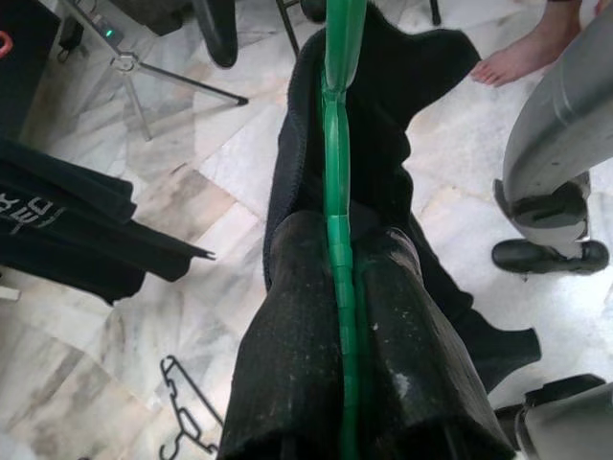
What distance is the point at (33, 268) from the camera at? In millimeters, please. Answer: 753 millimeters
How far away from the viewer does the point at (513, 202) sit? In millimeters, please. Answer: 447 millimeters
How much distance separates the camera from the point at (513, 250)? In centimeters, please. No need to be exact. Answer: 74 centimeters
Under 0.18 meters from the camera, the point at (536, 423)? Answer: no
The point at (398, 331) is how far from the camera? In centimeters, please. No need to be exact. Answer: 6 centimeters
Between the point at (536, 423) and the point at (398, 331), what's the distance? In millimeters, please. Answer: 398 millimeters
